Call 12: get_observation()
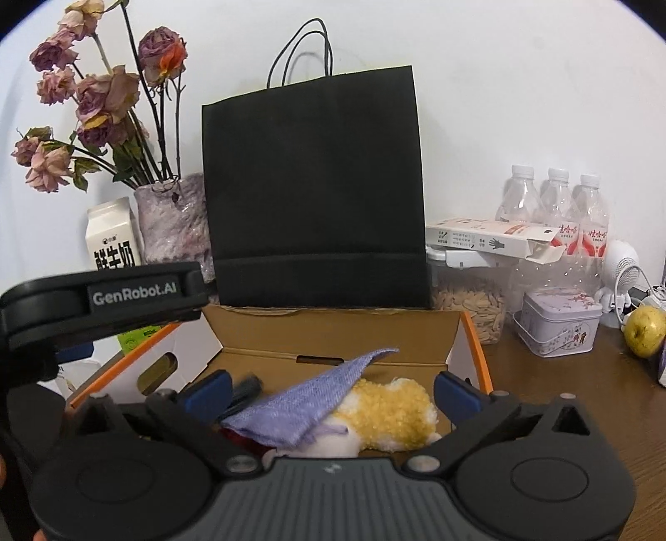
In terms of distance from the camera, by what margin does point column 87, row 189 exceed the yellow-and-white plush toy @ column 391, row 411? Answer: 26.5 centimetres
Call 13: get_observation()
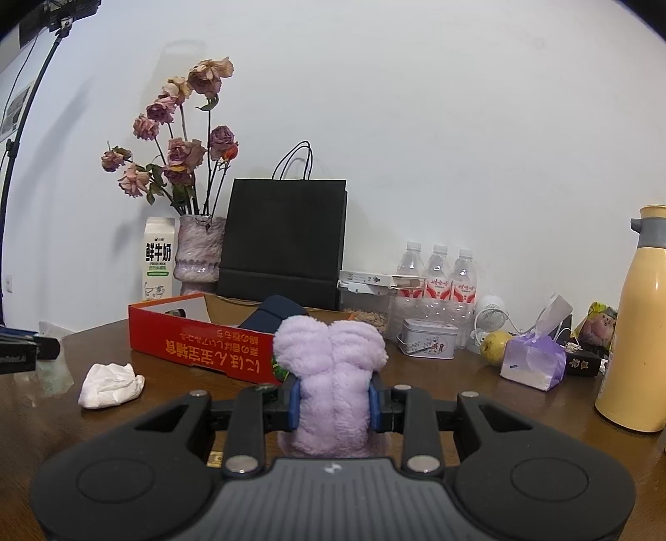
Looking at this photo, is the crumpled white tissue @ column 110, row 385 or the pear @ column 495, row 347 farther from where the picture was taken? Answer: the pear
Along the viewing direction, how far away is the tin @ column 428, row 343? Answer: 57.2 centimetres
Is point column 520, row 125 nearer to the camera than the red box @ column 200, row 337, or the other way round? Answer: the red box @ column 200, row 337
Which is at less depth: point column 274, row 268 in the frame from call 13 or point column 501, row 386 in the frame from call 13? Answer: point column 501, row 386 in the frame from call 13
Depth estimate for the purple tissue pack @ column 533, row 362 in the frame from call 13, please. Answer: 43.1 centimetres
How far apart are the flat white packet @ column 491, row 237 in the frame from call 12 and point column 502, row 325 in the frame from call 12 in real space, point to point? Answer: 12.6 centimetres
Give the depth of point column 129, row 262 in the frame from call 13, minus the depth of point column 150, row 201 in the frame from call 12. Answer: 44.6 centimetres
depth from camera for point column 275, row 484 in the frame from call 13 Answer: 5.0 centimetres
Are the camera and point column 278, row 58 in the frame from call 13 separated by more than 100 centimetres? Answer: no
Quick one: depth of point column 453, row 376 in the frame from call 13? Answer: 47.5 centimetres
